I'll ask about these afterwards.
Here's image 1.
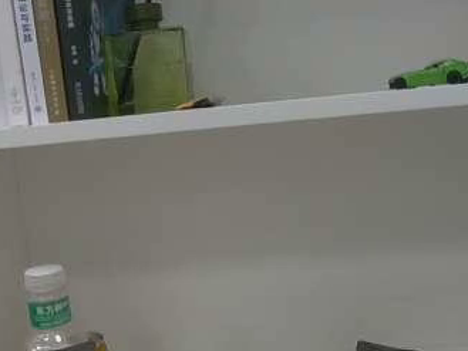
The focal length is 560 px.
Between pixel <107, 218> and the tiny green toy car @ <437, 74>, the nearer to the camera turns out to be the tiny green toy car @ <437, 74>.
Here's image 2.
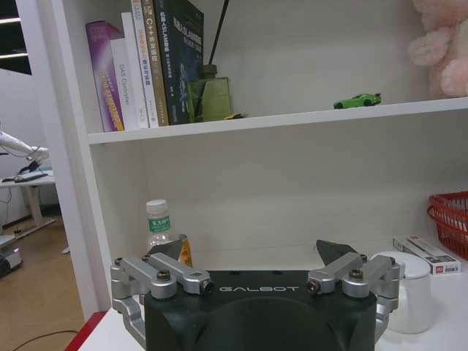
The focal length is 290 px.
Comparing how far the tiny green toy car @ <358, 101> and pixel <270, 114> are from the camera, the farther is pixel <270, 114>.
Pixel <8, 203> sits 390 cm from the camera.
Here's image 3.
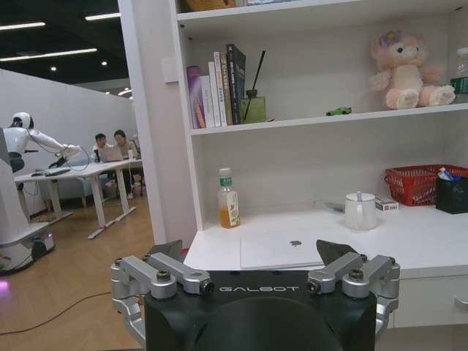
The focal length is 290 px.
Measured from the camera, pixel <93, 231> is 347 cm away.
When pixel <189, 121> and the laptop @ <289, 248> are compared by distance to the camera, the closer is the laptop @ <289, 248>.
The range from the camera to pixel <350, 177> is 118 cm.
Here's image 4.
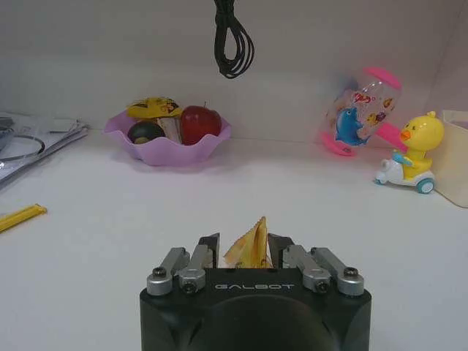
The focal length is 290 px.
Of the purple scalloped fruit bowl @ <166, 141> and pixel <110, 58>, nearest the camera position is the purple scalloped fruit bowl @ <166, 141>.
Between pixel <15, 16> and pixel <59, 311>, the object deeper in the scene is pixel <15, 16>.
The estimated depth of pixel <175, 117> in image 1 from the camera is 50 cm.
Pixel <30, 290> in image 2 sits 224 cm from the camera.
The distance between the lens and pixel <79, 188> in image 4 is 39 cm.
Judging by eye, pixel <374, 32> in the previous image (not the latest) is 107 cm from the camera.
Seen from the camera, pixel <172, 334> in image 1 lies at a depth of 77 cm.
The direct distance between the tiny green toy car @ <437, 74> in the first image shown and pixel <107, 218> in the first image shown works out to 44 cm.
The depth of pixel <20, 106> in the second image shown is 410 cm.
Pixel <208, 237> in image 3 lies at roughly 93 cm from the camera.
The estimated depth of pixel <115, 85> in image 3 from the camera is 593 cm.
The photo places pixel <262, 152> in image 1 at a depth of 74 cm.
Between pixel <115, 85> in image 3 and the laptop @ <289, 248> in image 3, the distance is 617 cm.
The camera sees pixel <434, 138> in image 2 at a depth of 71 cm.
